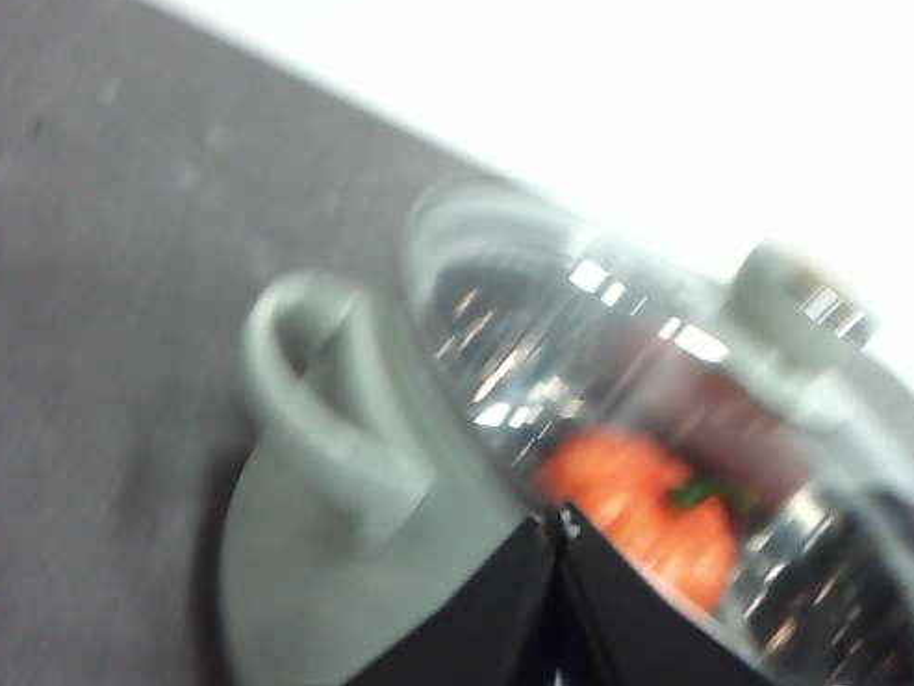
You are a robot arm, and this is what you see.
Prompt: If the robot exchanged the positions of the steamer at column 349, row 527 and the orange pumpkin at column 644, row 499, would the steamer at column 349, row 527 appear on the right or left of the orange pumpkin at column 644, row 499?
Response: right

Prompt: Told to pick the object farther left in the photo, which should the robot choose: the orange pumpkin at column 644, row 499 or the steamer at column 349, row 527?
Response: the steamer

